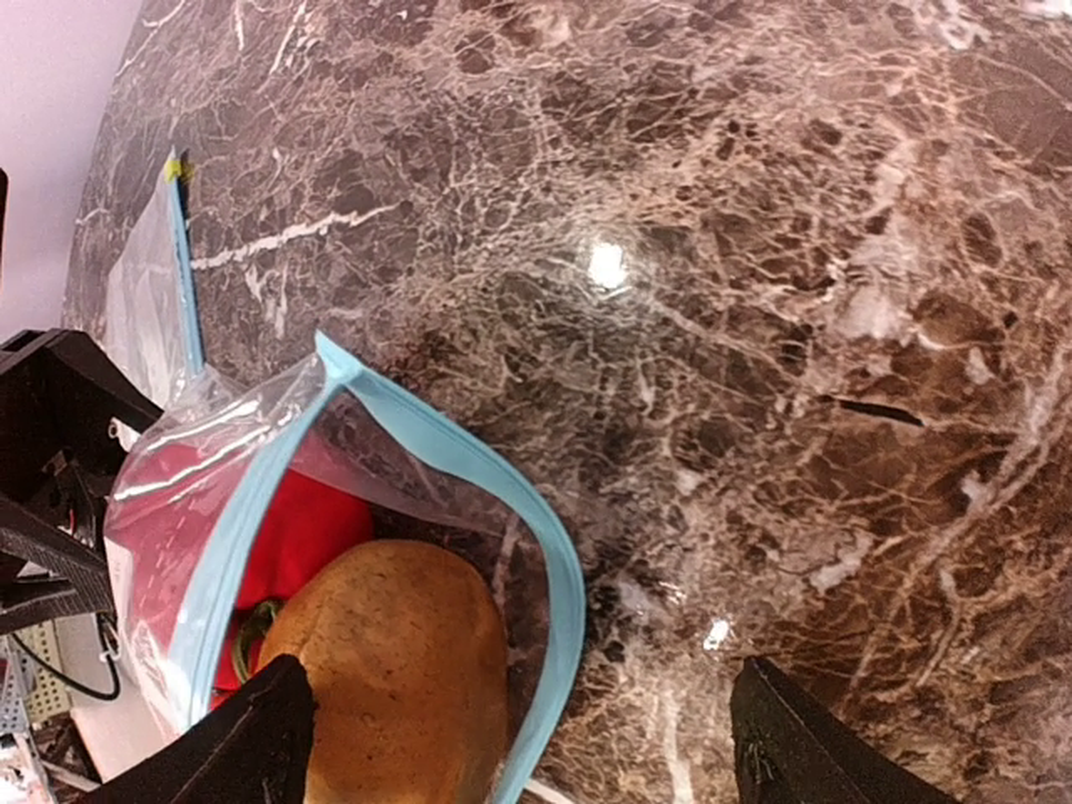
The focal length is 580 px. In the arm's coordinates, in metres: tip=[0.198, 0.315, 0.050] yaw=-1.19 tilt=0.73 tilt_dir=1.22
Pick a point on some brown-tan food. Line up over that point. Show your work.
Brown-tan food: pixel (396, 635)
Where the gripper would land: (618, 625)
Gap right in the image ≈ -0.029 m
Gap up in the image ≈ 0.005 m
Image right, in the arm's axes = (cos(yaw), sin(yaw)) = (cos(-1.19), sin(-1.19)) = (0.372, -0.928)
Image up, in the arm's axes = (-sin(yaw), cos(yaw)) = (0.928, 0.372)
Move = gap right × image right + gap up × image up = -0.029 × (0.372, -0.928) + 0.005 × (0.928, 0.372) = (-0.006, 0.029) m
Target = tip + move = (0.198, 0.315) + (-0.006, 0.029) = (0.192, 0.344) m
Distance to move = √((-0.006)² + 0.029²) = 0.030 m
Lined up before the move (within 0.02 m)? 0.030 ≥ 0.02, so no
